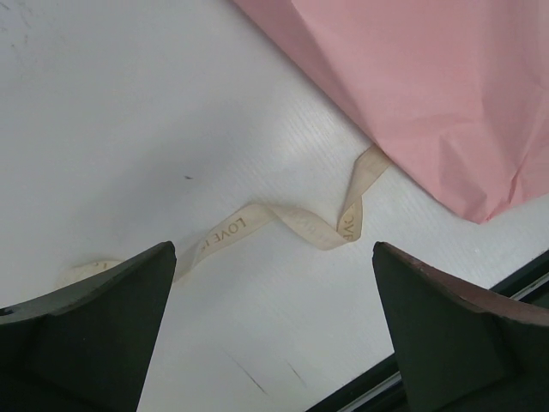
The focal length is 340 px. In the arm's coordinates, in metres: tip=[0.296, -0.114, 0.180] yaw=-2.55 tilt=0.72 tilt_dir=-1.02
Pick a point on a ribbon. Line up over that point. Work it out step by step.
Ribbon: at (257, 219)
Spot straight below the gripper: (270, 200)
Error right in the image ≈ -0.012 m
Error up in the image ≈ -0.017 m
Image right, in the arm's axes = (cos(yaw), sin(yaw)) = (cos(-2.55), sin(-2.55)) = (-0.830, -0.558)
Image up, in the arm's axes = (-sin(yaw), cos(yaw)) = (0.558, -0.830)
Move = error right × image right + error up × image up = -0.012 × (-0.830, -0.558) + (-0.017) × (0.558, -0.830) = (0.000, 0.021) m
Goal = tip + move = (0.296, -0.114) + (0.000, 0.021) = (0.296, -0.093) m
Length of the move = √(0.000² + 0.021²) = 0.021 m
Lined up already (within 0.02 m)? 0.021 ≥ 0.02, so no
